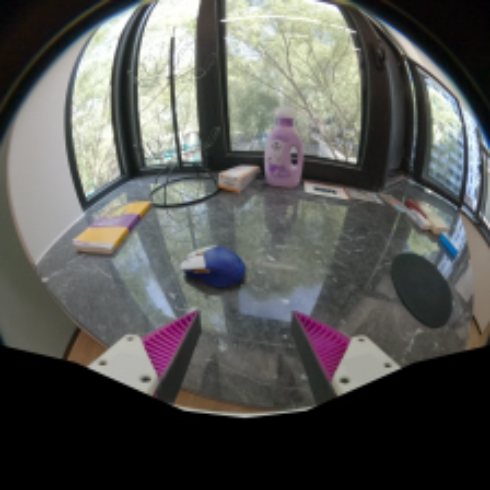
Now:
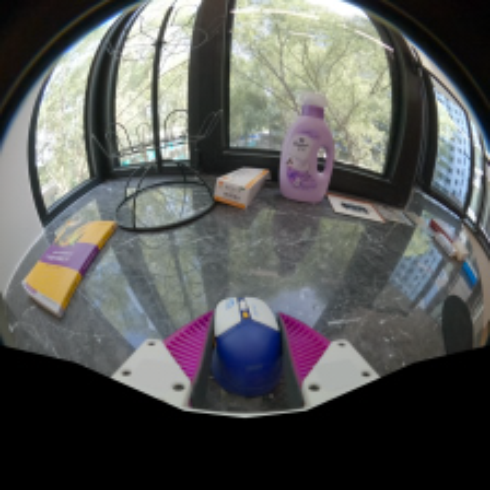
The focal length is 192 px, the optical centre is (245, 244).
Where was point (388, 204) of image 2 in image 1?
[362, 188]
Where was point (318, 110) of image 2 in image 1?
[288, 121]
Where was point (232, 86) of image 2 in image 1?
[230, 104]
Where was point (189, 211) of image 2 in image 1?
[201, 194]
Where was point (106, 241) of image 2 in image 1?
[145, 213]
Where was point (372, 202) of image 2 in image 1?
[347, 186]
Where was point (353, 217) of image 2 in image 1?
[320, 197]
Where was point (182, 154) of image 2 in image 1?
[196, 156]
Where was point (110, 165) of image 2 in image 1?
[137, 165]
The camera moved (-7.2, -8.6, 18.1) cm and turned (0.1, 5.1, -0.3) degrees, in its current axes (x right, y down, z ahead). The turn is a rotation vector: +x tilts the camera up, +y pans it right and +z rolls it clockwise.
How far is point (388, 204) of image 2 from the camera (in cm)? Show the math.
Same point in image 1: (362, 188)
Lens distortion: too large to triangulate
Depth ~ 50.4 cm
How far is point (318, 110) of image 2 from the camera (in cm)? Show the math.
Same point in image 1: (288, 121)
Lens distortion: too large to triangulate
Depth ~ 31.8 cm
